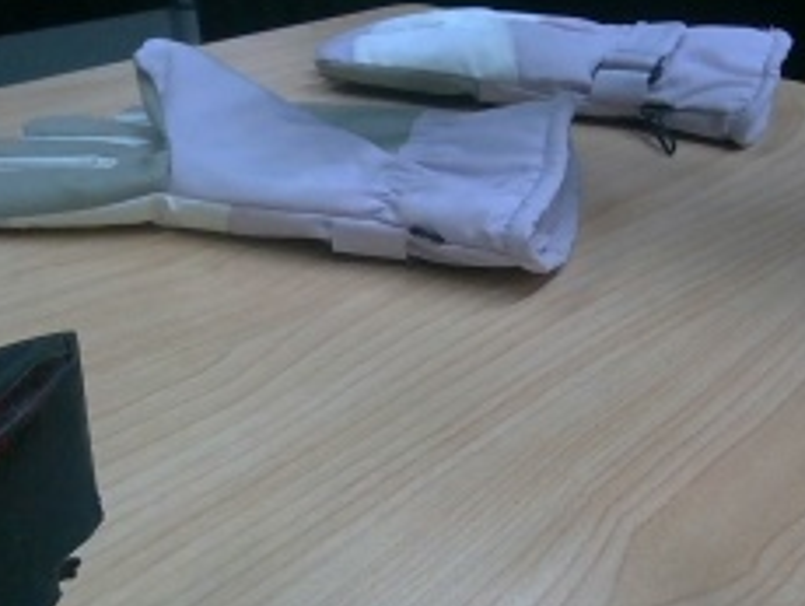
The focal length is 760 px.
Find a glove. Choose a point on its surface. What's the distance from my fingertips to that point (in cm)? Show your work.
Where the fingertips would meet: pixel (450, 390), depth ~ 11.4 cm
Glove: pixel (670, 75), depth ~ 36.1 cm
Ahead = object depth - fingertip depth = 36.1 - 11.4 = 24.7 cm
Right of the fingertips ~ 12.6 cm
Down from the fingertips ~ -13.4 cm
Straight-line distance = sqrt(ahead**2 + right**2 + down**2) = sqrt(24.7**2 + 12.6**2 + (-13.4)**2) = 30.8 cm
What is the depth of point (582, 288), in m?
0.254
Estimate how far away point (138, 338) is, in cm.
23.4
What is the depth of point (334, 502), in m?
0.177
